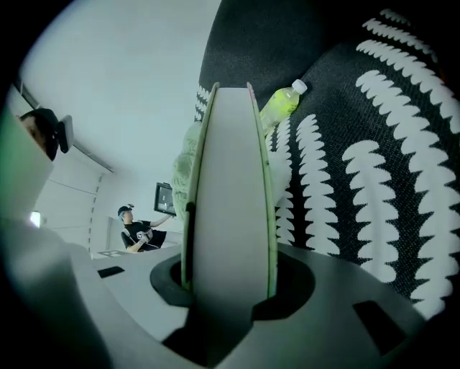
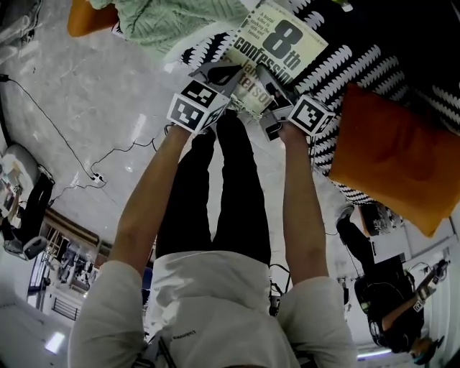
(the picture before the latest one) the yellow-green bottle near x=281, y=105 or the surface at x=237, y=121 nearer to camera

surface at x=237, y=121

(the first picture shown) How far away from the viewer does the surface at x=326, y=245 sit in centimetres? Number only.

8.7

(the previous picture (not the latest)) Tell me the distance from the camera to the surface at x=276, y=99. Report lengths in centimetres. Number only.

21.1

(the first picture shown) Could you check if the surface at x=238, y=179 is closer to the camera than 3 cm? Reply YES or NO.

NO

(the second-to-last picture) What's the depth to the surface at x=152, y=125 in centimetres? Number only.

61.3

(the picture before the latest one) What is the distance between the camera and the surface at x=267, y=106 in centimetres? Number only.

24.9

